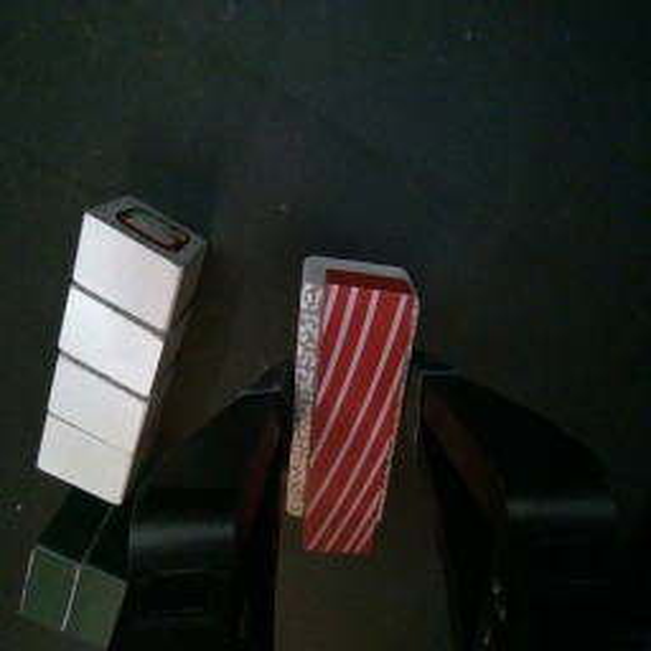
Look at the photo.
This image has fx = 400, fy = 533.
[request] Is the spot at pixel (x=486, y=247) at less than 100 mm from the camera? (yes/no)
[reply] no
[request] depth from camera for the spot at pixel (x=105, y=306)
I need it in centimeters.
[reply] about 17.5 cm
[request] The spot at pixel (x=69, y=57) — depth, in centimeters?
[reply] about 19.4 cm
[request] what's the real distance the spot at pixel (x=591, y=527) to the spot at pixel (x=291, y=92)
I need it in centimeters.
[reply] about 17.8 cm
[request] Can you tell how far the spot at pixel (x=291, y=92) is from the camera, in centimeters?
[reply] about 19.4 cm
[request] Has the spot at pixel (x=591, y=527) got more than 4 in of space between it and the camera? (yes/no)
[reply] no
